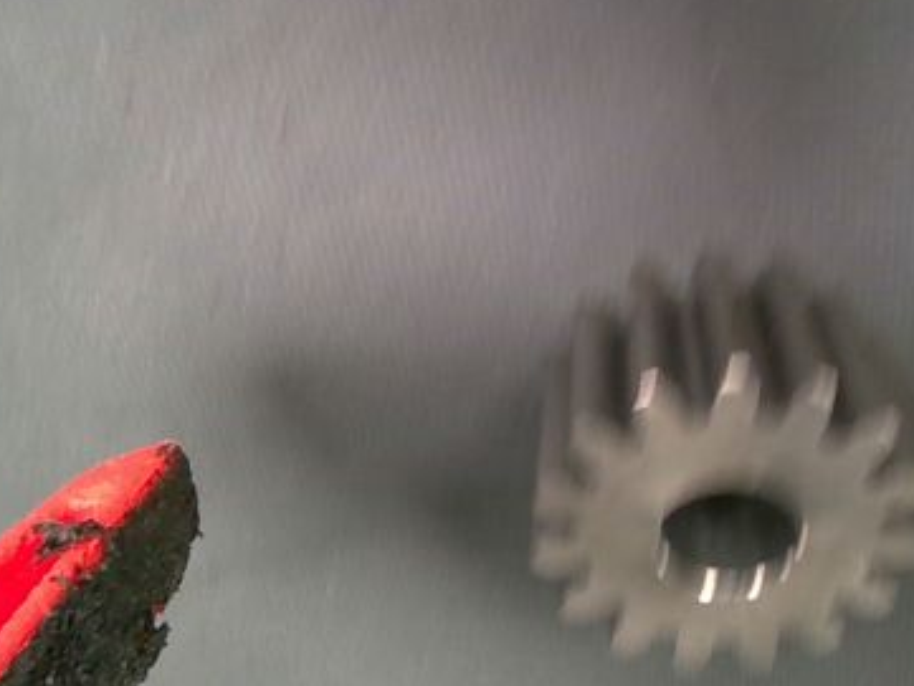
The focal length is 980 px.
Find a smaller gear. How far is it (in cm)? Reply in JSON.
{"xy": [727, 467], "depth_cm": 9.9}
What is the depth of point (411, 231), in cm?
11.4
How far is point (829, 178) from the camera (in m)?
0.112
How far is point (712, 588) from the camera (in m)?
0.107
